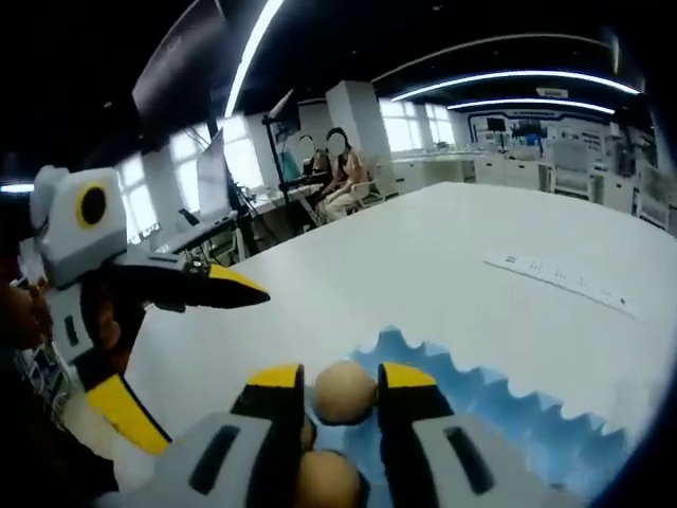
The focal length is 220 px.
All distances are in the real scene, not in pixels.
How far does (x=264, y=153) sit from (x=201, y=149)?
1313 mm

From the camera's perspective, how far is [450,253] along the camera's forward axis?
324 mm

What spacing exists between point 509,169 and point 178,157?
5.041 metres

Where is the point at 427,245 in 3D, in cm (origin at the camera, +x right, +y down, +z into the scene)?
(15.2, -3.0, 36.9)

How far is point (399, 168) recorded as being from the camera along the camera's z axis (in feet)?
9.911

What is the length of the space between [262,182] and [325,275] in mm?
4268

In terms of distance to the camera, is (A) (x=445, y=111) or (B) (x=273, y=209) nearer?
(B) (x=273, y=209)

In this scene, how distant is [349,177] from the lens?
2.109m

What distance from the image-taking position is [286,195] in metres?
1.695

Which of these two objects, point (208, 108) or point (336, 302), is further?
point (208, 108)

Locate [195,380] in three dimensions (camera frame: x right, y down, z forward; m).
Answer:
(-0.172, 0.139, 0.191)

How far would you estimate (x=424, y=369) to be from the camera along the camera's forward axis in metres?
0.139

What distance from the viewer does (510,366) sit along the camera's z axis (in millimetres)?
130

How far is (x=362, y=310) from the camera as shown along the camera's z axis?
0.257 meters

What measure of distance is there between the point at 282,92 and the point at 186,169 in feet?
7.722

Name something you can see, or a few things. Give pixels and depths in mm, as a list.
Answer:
- blue egg tray (497,413): 89 mm

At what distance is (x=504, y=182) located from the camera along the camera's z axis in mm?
1755

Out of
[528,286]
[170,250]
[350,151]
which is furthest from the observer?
[350,151]
